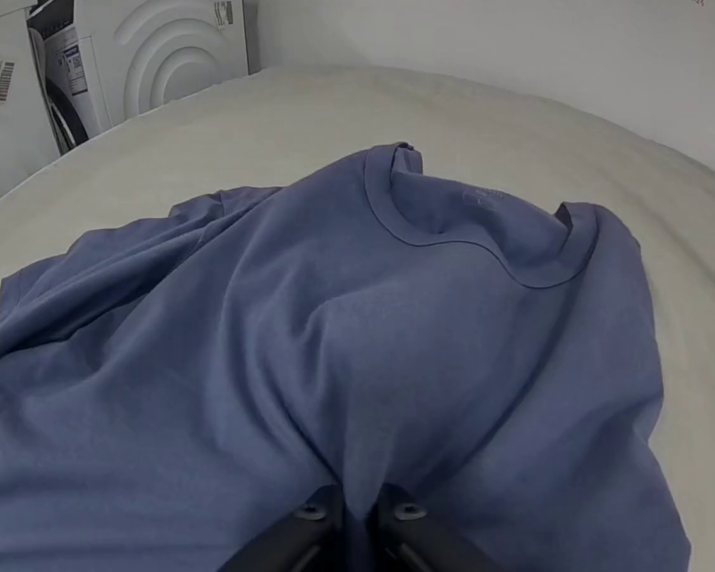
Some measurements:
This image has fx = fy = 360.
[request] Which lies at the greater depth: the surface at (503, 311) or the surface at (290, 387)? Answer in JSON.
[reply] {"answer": "surface at (503, 311)"}
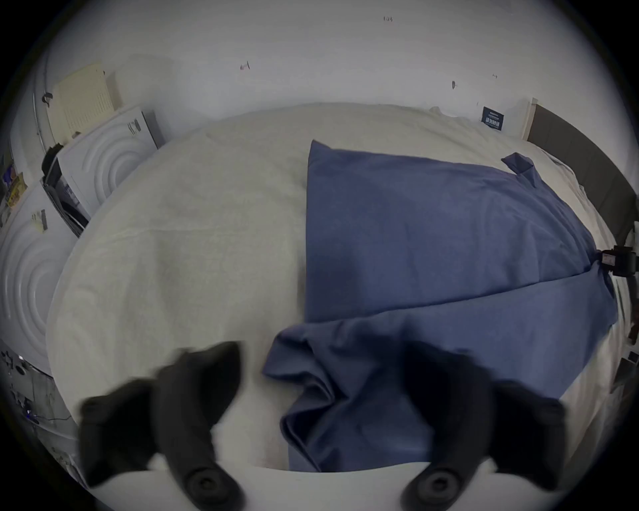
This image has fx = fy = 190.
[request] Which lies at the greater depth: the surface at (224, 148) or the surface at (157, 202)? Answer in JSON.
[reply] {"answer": "surface at (224, 148)"}
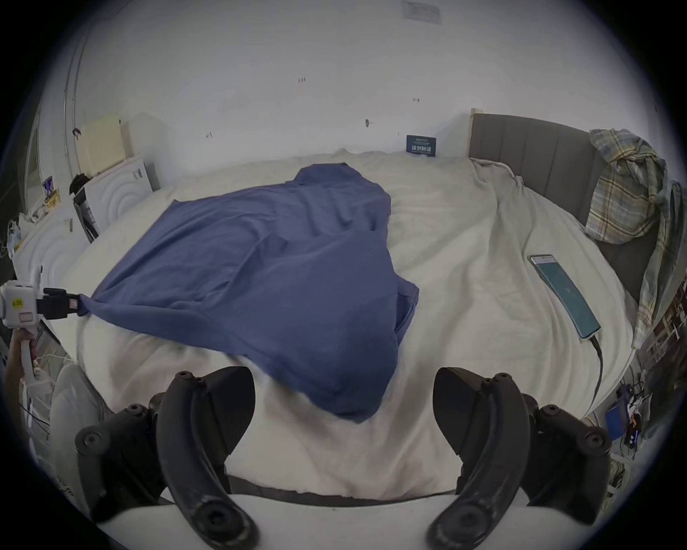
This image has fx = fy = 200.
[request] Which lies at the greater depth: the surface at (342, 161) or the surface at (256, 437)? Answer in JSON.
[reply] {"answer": "surface at (342, 161)"}
